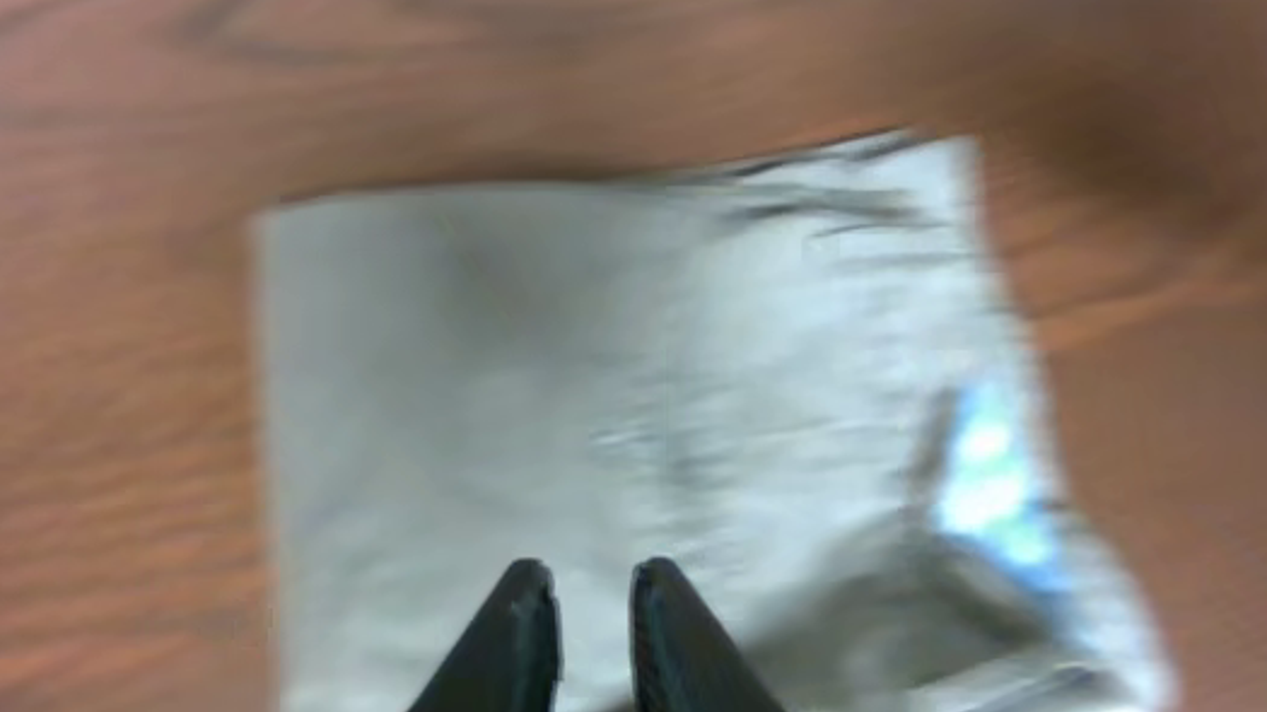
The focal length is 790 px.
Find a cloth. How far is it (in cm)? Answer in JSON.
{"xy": [606, 377], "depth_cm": 31.2}
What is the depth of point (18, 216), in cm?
31.2
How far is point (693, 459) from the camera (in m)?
0.31
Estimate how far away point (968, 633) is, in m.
0.29
